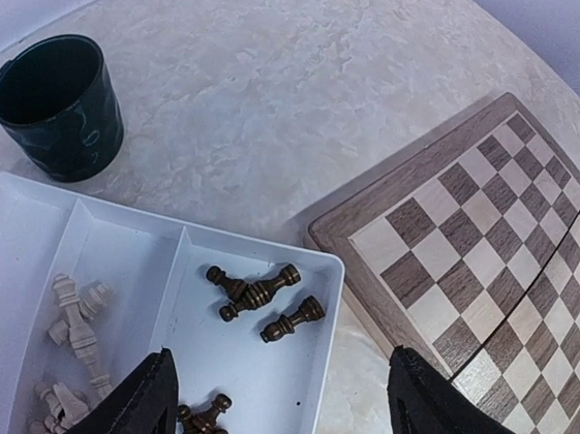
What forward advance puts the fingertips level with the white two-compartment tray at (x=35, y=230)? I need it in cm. 14 cm more.
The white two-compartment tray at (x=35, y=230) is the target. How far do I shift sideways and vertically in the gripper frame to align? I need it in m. It's 0.19 m left and 0.05 m down.
